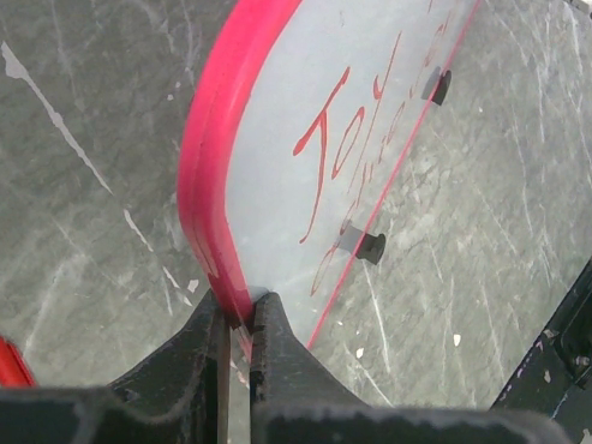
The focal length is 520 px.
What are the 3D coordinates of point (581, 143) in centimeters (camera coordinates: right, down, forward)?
(31.8, -8.7, 59.6)

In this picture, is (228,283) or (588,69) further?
(588,69)

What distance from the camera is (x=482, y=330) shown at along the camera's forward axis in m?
0.465

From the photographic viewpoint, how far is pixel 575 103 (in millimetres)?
598

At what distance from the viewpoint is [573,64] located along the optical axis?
0.606m

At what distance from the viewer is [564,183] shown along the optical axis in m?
0.566

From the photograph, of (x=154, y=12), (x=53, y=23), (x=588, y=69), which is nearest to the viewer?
(x=53, y=23)

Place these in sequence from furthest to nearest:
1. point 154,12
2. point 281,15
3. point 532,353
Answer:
point 532,353 → point 154,12 → point 281,15

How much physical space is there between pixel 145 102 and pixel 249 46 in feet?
0.854

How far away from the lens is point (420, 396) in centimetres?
41.6

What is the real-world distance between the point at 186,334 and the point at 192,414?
4.1 centimetres

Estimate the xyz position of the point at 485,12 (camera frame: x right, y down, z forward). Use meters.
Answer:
(0.186, -0.206, 0.526)

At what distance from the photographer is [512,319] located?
1.607ft

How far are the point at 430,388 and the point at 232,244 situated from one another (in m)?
0.367

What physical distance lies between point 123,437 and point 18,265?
0.883 feet

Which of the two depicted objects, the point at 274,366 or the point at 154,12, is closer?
the point at 274,366

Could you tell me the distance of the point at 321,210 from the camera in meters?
0.175

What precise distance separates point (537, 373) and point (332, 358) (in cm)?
24.1

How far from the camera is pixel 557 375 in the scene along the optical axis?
1.682 feet

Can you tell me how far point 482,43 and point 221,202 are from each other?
19.56 inches

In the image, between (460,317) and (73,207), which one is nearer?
(73,207)

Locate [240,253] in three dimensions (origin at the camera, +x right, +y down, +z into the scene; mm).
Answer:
(-12, 7, 111)

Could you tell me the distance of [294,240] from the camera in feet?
0.510
